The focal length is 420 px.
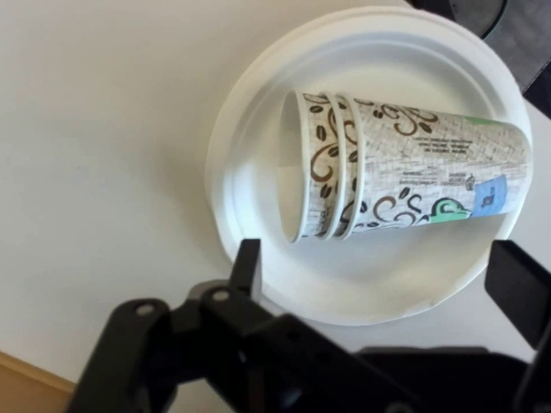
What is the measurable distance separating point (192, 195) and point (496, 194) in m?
0.20

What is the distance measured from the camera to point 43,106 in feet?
0.93

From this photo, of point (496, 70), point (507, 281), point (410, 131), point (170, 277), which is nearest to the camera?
point (507, 281)

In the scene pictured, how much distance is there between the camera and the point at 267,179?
0.30 m

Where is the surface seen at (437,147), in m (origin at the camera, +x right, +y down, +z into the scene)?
(0.089, -0.033, 0.229)

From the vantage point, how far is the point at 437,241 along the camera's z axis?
0.32 metres

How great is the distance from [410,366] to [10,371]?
0.36 m

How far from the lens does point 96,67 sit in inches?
10.86

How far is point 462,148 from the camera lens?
0.23 m

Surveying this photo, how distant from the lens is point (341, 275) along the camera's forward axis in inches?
13.06

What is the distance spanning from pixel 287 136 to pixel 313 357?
0.21m

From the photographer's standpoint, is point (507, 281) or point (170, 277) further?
point (170, 277)

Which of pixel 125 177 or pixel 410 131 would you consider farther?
pixel 125 177

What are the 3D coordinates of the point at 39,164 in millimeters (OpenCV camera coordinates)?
(-161, -29, 297)

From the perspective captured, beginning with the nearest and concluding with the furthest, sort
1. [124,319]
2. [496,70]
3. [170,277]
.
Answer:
[124,319]
[496,70]
[170,277]

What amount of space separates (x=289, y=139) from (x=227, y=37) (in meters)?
0.07

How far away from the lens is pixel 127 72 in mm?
277

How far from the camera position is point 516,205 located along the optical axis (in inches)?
10.10

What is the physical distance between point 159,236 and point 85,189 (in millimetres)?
61

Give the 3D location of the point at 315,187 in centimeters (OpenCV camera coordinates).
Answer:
(2.1, -1.0, 21.6)

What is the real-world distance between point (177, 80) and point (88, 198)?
0.349 ft

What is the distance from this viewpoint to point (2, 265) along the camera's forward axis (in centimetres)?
32.4

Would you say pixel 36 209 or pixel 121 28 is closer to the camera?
pixel 121 28
